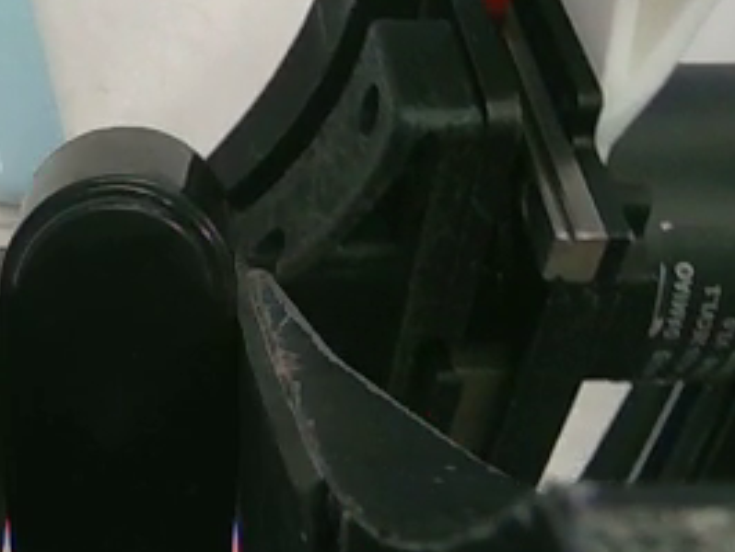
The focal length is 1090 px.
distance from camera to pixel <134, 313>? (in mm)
I'd estimate 119 mm.
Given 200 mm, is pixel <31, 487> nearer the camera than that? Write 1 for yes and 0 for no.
1
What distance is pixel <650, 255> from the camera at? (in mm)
181 mm from the camera.
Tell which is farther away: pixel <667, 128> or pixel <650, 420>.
The more distant is pixel <650, 420>.
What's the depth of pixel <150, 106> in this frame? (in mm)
Around 410 mm.
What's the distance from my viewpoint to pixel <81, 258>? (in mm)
Maybe 116 mm.
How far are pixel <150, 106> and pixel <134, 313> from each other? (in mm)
304 mm or so.
